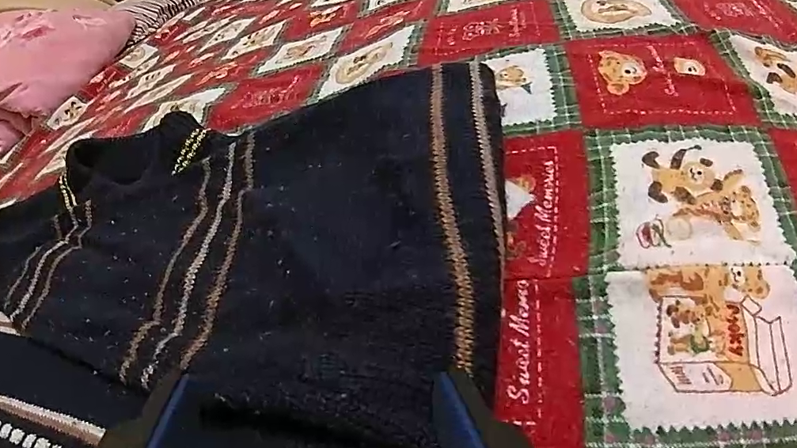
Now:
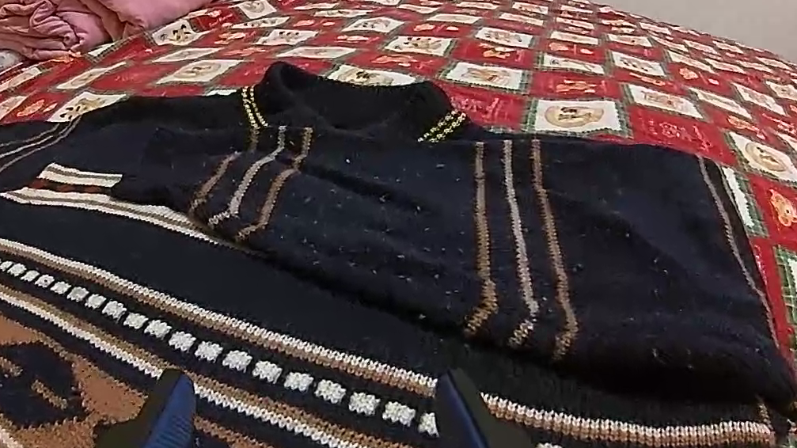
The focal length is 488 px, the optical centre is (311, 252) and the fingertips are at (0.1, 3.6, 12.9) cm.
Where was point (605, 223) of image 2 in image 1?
[262, 221]
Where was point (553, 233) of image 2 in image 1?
[233, 244]
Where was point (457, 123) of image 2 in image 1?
[197, 144]
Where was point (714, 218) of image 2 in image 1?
[418, 156]
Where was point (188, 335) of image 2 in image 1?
out of view
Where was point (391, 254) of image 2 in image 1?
[83, 319]
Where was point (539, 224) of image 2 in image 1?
[227, 237]
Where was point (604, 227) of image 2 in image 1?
[261, 227]
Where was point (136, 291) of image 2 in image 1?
out of view
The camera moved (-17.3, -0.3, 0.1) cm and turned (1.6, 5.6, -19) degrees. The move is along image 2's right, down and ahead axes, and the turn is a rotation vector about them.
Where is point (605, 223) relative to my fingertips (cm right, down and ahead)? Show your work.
In image 1: (262, 221)
Lens distortion: too large to triangulate
Depth ≈ 20.2 cm
Right of the camera ≈ 14.0 cm
Down from the camera ≈ -1.4 cm
From the fingertips = (right, down, depth) − fingertips = (14.0, -1.4, 20.2) − (0.1, 3.6, 12.9) = (13.9, -5.0, 7.3) cm
Between the fingers? no
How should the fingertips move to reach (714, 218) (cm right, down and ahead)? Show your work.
In image 1: (418, 156)
Lens distortion: too large to triangulate
Depth ≈ 18.6 cm
Right of the camera ≈ 20.7 cm
Down from the camera ≈ -1.7 cm
From the fingertips = (right, down, depth) − fingertips = (20.7, -1.7, 18.6) − (0.1, 3.6, 12.9) = (20.6, -5.3, 5.7) cm
Between the fingers? no
